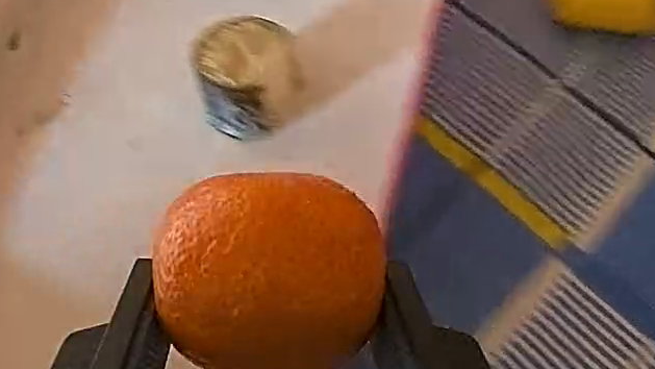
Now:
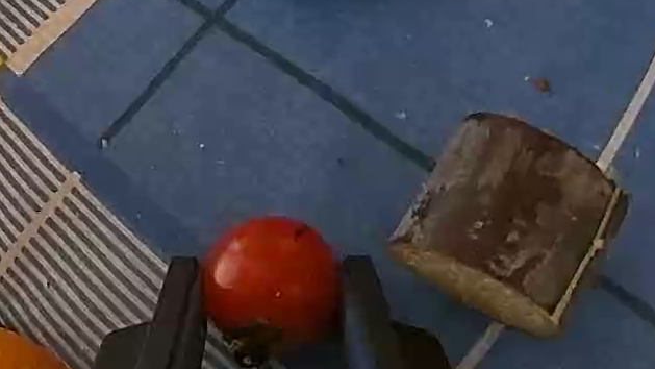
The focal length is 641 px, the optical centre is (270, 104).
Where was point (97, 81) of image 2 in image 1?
out of view
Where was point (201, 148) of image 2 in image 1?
out of view
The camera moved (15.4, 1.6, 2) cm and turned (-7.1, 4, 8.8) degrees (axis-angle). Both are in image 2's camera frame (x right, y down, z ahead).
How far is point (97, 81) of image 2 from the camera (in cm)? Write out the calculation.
In image 1: out of view, so can't triangulate
Estimated depth ≈ 15.7 cm
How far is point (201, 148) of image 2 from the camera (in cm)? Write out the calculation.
In image 1: out of view, so can't triangulate
Estimated depth ≈ 14.3 cm
